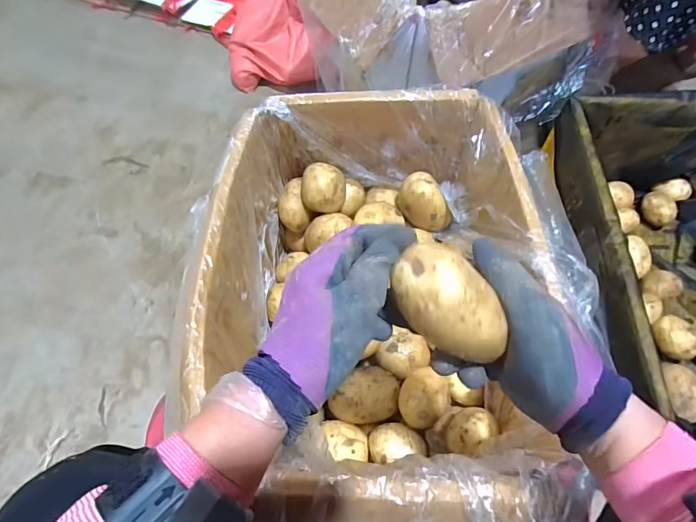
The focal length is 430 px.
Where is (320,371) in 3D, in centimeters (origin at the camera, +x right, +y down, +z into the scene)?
(-1.6, 6.6, 25.7)

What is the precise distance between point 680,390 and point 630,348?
8.01 inches

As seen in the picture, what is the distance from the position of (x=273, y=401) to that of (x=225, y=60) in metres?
1.198

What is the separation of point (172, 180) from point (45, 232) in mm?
289

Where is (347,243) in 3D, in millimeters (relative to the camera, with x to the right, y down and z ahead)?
(0, -12, 290)

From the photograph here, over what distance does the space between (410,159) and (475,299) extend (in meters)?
0.437

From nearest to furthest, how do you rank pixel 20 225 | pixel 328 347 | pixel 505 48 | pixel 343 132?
1. pixel 328 347
2. pixel 343 132
3. pixel 505 48
4. pixel 20 225

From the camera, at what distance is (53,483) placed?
296 mm

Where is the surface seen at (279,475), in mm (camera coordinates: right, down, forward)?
(-59, 183, 367)

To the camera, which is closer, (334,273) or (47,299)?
(334,273)

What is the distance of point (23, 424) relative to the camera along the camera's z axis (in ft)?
2.388

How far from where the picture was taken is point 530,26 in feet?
2.372

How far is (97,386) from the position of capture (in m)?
0.762

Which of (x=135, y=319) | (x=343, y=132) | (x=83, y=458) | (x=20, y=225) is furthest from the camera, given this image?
(x=20, y=225)

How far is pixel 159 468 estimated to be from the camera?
0.750ft

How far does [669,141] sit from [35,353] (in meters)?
1.265

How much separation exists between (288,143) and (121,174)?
568mm

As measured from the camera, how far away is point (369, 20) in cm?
72.1

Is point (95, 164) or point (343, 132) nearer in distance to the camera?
point (343, 132)

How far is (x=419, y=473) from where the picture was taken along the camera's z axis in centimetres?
36.6

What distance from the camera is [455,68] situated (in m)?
0.715

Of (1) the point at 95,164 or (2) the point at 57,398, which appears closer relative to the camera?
(2) the point at 57,398

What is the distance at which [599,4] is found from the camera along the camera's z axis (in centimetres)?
79.3
